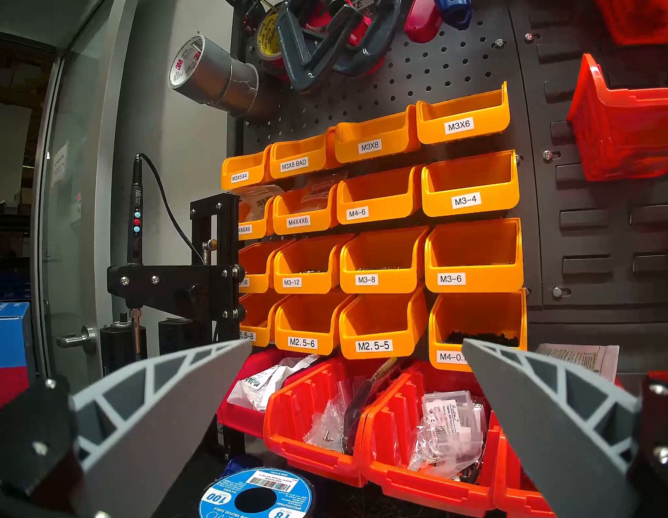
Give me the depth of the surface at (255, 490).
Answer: Maybe 0.251 meters.
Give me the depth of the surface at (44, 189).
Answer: Maybe 1.328 meters.
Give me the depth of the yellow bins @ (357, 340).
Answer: Maybe 0.351 meters.
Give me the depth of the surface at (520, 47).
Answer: Maybe 0.330 meters.
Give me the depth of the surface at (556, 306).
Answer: Maybe 0.316 meters.
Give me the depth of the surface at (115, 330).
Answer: Maybe 0.408 meters.
